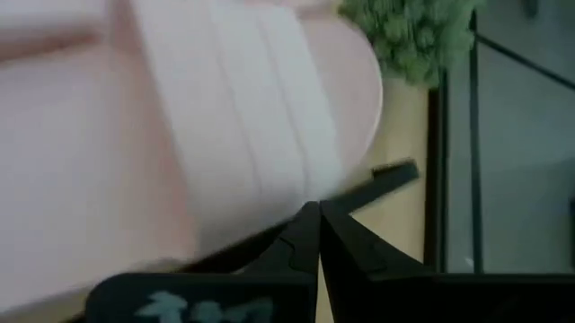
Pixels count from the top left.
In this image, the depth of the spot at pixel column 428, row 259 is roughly 349 mm.
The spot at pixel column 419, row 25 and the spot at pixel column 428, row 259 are 263 mm apart.
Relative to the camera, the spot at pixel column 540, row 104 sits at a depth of 1971 mm.
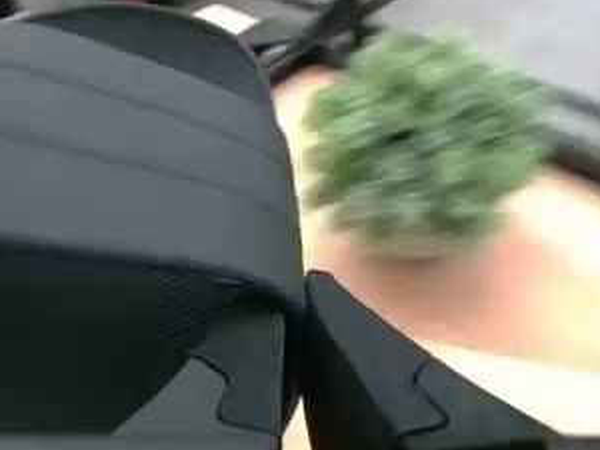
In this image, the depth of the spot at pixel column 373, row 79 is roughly 383 mm.
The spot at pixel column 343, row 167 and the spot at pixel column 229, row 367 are 311 mm apart.
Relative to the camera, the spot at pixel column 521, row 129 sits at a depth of 377 mm.
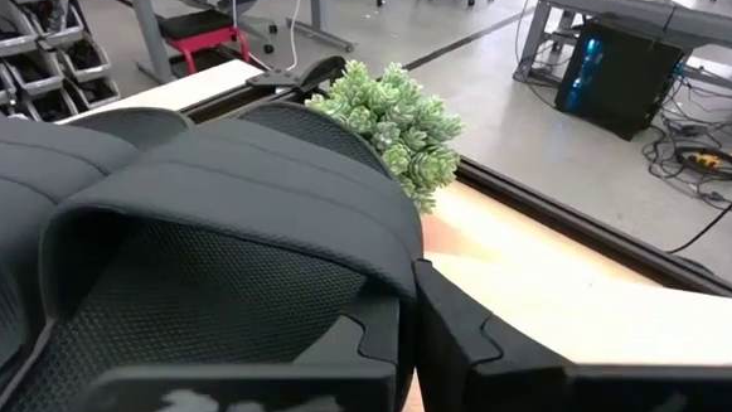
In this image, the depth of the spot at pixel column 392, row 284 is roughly 86 mm.
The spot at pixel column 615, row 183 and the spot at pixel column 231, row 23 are 2152 mm apart.
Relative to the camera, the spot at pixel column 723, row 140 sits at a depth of 2027 mm.
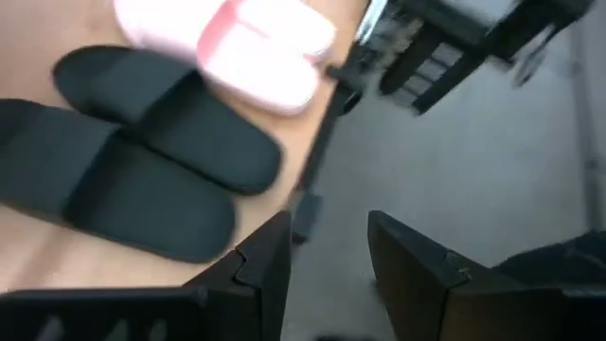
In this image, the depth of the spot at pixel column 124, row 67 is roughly 285 mm.
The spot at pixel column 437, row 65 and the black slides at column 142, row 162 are 536 mm apart.
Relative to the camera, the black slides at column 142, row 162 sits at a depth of 280 mm.
